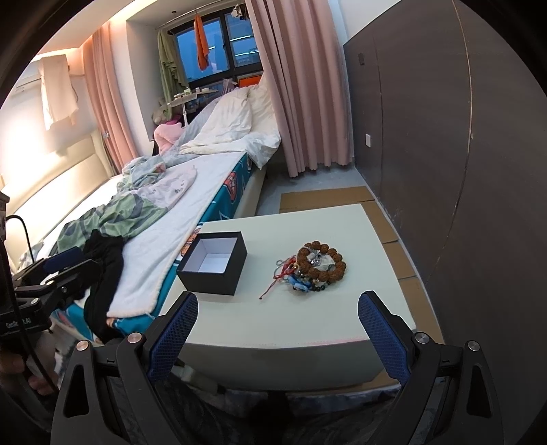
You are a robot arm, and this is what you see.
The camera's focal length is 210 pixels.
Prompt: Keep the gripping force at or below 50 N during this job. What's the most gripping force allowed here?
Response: 50 N

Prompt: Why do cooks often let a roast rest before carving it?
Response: Resting helps the meat hold on to its juices when it is cut.

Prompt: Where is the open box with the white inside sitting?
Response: It is on the pale table, to the left of a pile of beaded jewellery.

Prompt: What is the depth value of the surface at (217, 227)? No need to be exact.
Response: The camera is 55 cm from the surface at (217, 227).

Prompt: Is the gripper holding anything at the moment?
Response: No, nothing

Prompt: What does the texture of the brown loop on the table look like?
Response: Round, bumpy beads

